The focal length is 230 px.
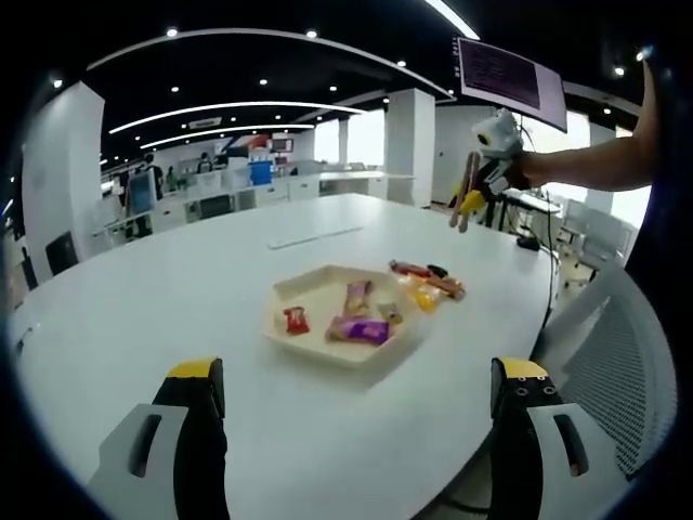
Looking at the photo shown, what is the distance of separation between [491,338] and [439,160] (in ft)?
17.527

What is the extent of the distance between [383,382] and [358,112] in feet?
20.910

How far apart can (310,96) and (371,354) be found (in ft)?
19.949

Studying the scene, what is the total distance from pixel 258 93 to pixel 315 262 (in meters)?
5.353

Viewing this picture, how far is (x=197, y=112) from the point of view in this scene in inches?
142.10

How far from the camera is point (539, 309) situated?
1.053ft

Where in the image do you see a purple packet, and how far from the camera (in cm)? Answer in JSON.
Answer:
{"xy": [364, 330], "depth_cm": 27.4}

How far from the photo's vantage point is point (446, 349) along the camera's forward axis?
0.868 ft

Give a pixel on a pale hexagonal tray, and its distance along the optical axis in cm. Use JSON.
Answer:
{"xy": [315, 290], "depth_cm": 37.8}

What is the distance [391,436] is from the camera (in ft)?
0.537

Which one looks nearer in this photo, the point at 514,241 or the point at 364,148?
the point at 514,241

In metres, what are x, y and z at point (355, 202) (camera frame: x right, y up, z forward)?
(0.003, 0.309, 1.141)

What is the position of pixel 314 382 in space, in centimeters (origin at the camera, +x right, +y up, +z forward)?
(-4.4, -13.0, 22.2)

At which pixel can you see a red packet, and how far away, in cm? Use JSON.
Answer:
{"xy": [296, 320], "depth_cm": 29.3}

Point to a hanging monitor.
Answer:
[509,76]

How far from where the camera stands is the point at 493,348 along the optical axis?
0.840ft

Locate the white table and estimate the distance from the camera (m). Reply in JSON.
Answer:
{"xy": [173, 293], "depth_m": 0.358}

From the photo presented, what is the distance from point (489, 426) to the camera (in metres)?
0.156

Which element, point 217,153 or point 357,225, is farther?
point 217,153

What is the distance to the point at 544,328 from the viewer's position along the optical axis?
0.274m

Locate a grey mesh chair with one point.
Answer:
(606, 358)

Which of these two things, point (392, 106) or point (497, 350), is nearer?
point (497, 350)

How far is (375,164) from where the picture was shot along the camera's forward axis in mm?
5359
